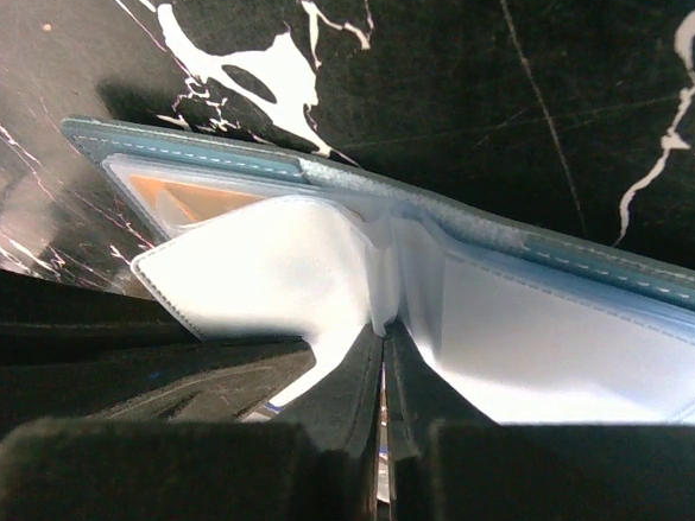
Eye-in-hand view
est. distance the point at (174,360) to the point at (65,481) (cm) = 8.8
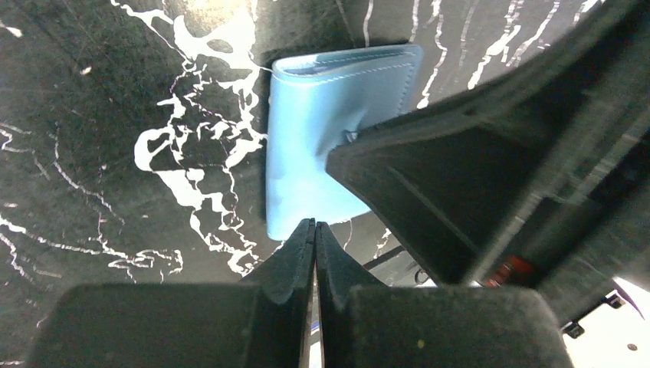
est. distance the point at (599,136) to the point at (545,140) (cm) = 1.3
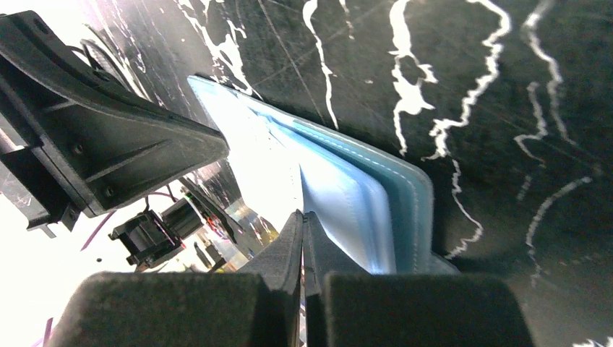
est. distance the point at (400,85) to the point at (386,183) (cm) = 3.0
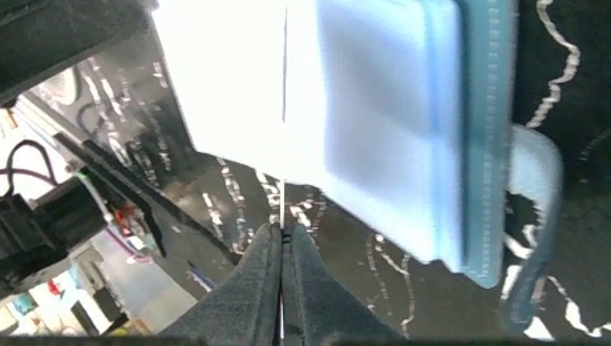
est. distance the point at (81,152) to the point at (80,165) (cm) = 2.0
